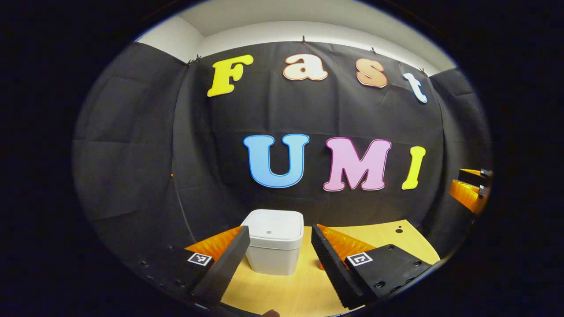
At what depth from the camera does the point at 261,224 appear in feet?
1.431

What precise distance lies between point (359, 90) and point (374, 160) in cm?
42.5

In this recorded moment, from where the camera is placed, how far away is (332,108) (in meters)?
0.614

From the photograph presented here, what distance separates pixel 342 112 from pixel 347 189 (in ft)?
1.484

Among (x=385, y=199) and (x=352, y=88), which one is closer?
(x=352, y=88)

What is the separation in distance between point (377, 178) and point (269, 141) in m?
0.623

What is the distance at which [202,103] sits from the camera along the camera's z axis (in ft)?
2.271

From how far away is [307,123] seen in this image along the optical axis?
25.69 inches

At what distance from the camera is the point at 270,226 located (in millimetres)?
424

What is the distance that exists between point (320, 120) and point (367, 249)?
0.652 meters

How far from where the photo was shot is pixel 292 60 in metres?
0.586

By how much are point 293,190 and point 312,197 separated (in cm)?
11.6

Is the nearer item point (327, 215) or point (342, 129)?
point (342, 129)

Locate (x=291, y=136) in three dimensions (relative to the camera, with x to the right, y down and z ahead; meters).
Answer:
(0.040, -0.152, 0.673)

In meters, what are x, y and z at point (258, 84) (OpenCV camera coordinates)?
(-0.128, -0.483, 0.636)

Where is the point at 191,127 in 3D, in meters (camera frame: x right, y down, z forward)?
(-0.550, -0.253, 0.698)

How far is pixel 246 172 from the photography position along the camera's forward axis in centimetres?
76.6

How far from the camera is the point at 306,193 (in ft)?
2.450

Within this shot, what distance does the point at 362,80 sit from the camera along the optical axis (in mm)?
554

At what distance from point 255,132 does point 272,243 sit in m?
0.579

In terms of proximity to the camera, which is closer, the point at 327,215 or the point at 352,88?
the point at 352,88
